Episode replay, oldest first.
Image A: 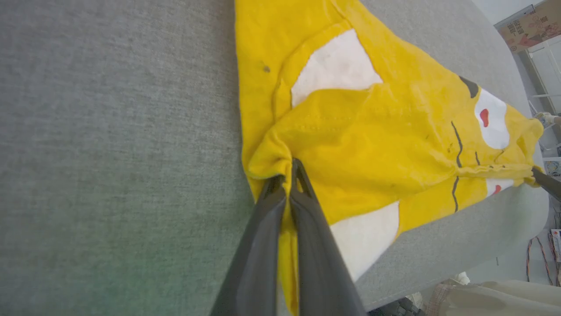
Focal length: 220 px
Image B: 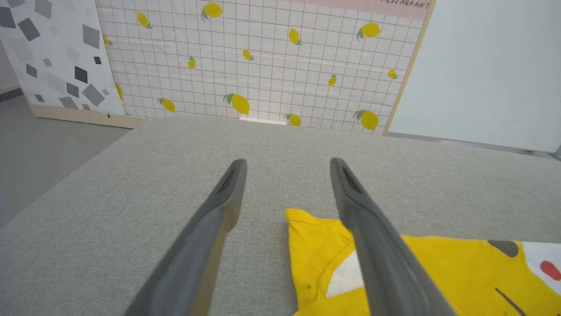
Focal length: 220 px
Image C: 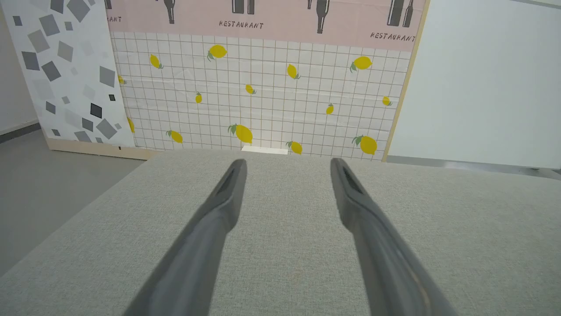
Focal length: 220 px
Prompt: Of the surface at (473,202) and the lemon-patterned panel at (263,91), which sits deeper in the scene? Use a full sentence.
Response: In this photo, of the surface at (473,202) and the lemon-patterned panel at (263,91), the more distant one is the lemon-patterned panel at (263,91).

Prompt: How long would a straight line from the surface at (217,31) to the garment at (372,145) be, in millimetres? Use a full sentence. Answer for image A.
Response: Measured point to point, the surface at (217,31) and the garment at (372,145) are 101 millimeters apart.

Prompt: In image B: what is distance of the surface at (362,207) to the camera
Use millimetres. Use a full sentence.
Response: Relative to the camera, the surface at (362,207) sits at a depth of 81 millimeters.

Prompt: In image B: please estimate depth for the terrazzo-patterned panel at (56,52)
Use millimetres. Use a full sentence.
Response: The distance from the camera to the terrazzo-patterned panel at (56,52) is 886 millimeters.

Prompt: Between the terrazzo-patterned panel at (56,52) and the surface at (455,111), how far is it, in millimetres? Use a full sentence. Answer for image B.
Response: distance from the surface at (455,111) to the terrazzo-patterned panel at (56,52) is roughly 1897 millimeters

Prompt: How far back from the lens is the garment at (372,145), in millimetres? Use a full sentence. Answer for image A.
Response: The camera sees the garment at (372,145) at a depth of 121 millimeters.

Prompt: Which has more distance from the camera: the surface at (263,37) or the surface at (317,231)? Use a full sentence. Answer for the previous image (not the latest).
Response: As for the surface at (317,231) and the surface at (263,37), the farther away is the surface at (263,37).

